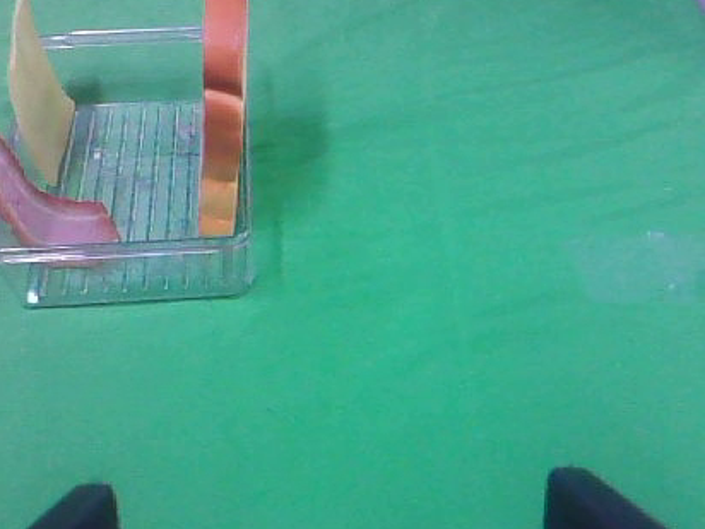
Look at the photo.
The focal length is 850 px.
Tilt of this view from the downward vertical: 42°
